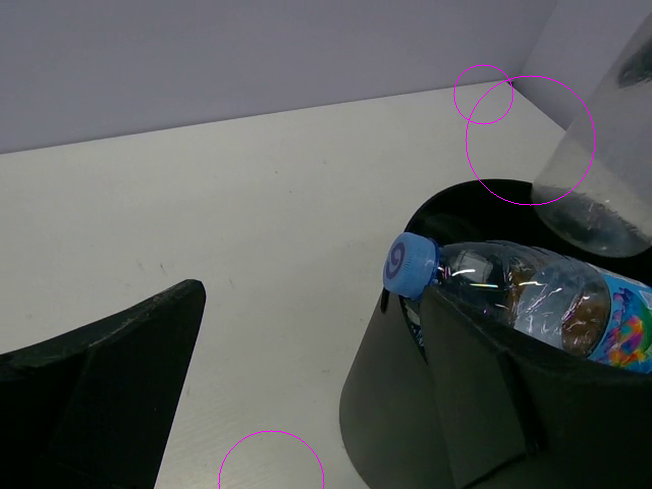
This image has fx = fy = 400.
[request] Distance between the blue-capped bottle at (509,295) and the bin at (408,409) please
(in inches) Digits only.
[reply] 3.6
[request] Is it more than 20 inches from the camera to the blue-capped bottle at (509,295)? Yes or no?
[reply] No.
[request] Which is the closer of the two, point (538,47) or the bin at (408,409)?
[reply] bin at (408,409)
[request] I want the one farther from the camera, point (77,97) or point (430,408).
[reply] point (77,97)
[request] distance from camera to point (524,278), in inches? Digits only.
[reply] 7.7
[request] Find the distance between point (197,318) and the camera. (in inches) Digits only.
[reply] 5.8
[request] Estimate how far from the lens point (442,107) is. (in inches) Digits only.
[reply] 31.1
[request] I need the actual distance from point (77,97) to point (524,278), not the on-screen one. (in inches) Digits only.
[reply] 23.8
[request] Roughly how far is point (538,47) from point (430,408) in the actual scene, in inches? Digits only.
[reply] 36.2
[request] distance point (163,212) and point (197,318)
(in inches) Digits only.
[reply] 16.7
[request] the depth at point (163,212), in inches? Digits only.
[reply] 20.8
